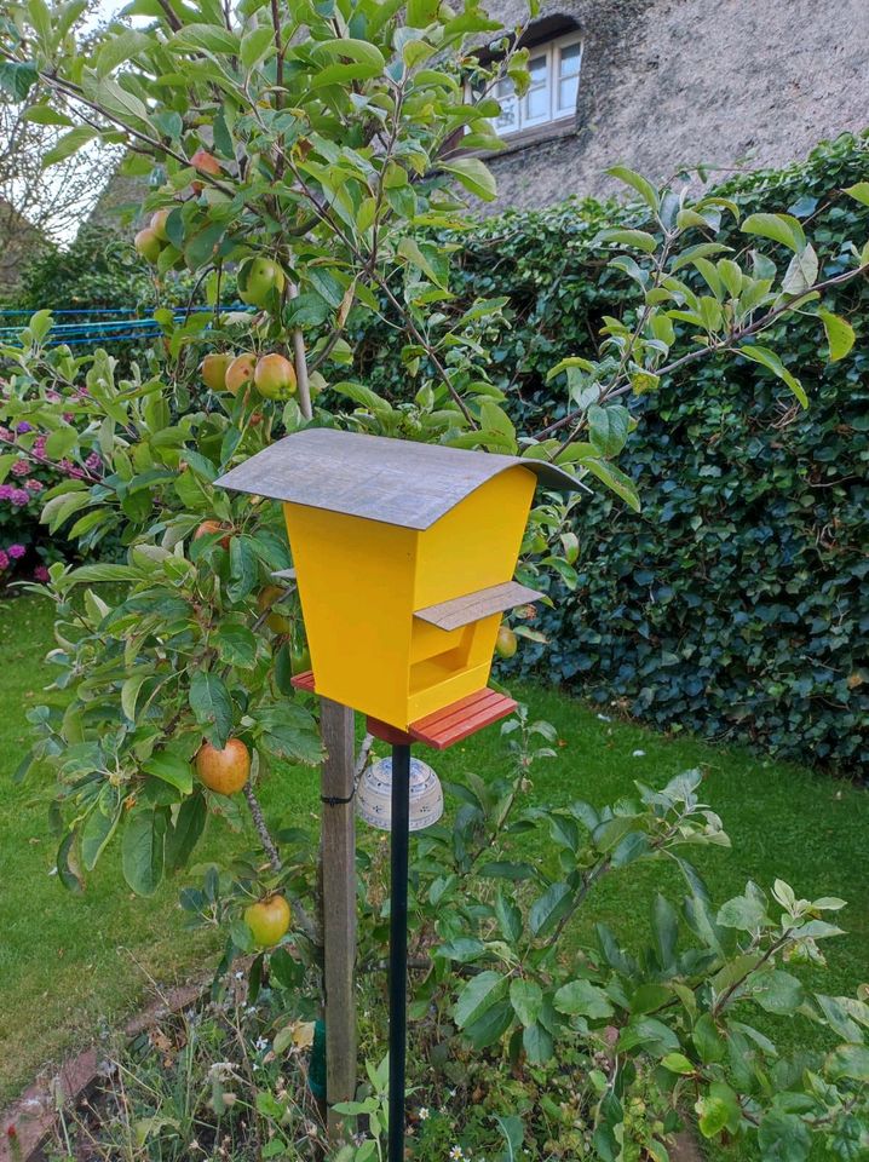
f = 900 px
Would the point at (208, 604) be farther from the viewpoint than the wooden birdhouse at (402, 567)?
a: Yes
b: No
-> a: Yes
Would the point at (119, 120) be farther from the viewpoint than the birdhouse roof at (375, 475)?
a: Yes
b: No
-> a: Yes
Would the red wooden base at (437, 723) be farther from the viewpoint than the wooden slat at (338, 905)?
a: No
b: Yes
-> a: No
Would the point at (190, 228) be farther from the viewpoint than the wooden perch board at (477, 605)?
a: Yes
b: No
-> a: Yes
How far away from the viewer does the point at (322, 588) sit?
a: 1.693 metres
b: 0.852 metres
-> b: 0.852 metres
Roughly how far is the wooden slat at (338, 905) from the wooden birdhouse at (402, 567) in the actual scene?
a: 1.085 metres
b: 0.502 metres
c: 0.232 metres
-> b: 0.502 metres
